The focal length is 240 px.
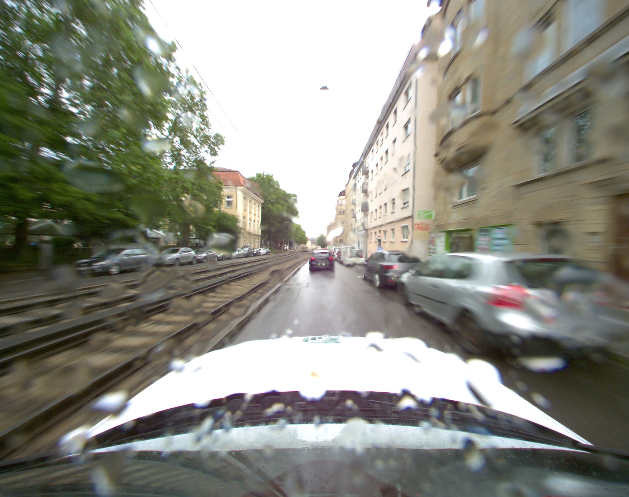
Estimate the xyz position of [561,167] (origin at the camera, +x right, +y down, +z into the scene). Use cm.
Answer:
(693, -226, 673)

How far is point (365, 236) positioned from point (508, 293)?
3347 centimetres

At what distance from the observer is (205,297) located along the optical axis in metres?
7.44

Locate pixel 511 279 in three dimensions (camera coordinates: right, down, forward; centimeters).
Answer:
(249, 41, 304)

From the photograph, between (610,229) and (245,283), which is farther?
(245,283)

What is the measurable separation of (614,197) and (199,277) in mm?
15227

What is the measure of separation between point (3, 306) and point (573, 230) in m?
14.2

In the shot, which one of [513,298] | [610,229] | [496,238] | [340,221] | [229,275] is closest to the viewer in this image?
[513,298]

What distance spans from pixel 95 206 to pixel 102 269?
3.24m

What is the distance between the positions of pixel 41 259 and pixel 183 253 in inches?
311

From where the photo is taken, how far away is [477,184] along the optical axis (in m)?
10.1

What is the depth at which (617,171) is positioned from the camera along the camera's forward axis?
5208 mm

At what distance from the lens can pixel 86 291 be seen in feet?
24.8

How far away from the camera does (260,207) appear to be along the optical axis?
207 feet

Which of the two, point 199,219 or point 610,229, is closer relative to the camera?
point 610,229

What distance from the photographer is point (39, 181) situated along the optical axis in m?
10.2

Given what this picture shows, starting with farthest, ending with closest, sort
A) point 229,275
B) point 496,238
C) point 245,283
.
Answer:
point 229,275
point 245,283
point 496,238

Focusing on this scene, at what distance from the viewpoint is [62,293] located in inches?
274

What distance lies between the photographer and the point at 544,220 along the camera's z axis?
695 cm

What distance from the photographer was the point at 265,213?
2800 inches

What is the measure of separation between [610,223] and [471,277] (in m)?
5.18

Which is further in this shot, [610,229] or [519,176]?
[519,176]

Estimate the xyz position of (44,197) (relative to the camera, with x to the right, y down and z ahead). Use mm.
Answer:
(-12522, -2224, 10739)
